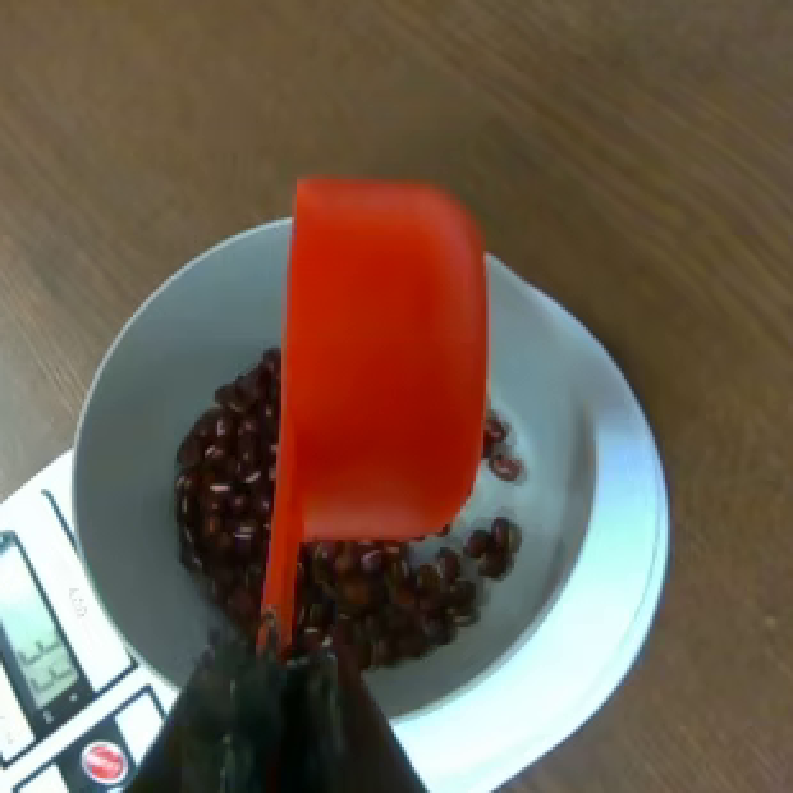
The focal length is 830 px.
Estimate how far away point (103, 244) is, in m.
0.33
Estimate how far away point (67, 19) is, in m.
0.39
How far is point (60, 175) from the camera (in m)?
0.35
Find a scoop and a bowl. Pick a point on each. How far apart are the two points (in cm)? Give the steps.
Scoop: pixel (384, 282), depth ≈ 10.6 cm
Bowl: pixel (203, 328), depth ≈ 22.4 cm
Difference across the image ≈ 3.5 cm
Depth difference = 22.4 - 10.6 = 11.8 cm
Total distance = √(difference across the image² + depth difference²) = √(3.5² + 11.8²) = 12.3 cm
